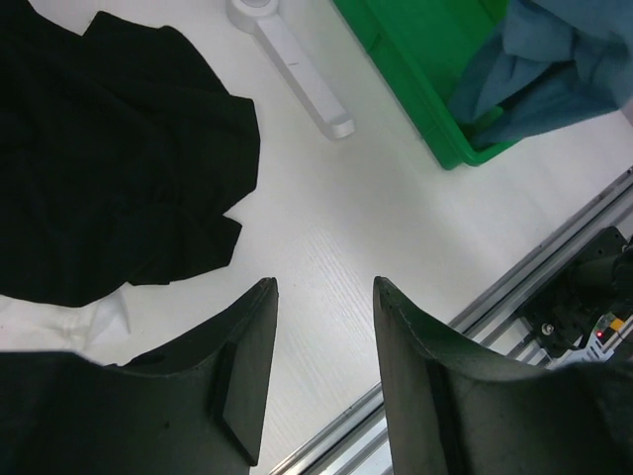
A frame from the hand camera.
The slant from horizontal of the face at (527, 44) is 80°.
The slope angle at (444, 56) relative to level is 0°.
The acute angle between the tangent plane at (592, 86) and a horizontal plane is 62°.
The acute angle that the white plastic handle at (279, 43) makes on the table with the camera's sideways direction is 55°.
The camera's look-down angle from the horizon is 70°.
